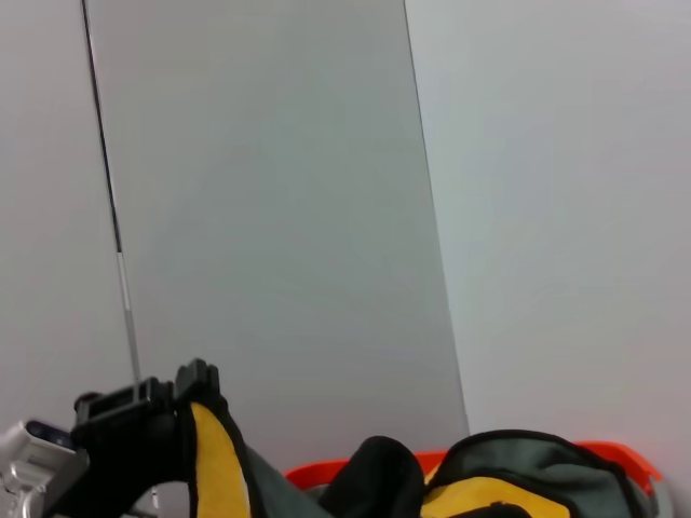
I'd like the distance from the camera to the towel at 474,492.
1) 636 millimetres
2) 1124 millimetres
1) 636 millimetres
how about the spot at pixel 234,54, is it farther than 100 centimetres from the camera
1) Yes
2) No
2) No
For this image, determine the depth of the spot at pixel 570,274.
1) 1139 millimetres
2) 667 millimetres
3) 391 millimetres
2) 667 millimetres
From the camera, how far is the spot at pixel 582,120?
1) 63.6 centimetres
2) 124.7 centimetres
1) 63.6 centimetres
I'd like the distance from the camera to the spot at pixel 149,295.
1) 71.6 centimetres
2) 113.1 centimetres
1) 71.6 centimetres
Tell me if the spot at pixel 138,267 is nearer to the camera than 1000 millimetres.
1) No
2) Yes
2) Yes
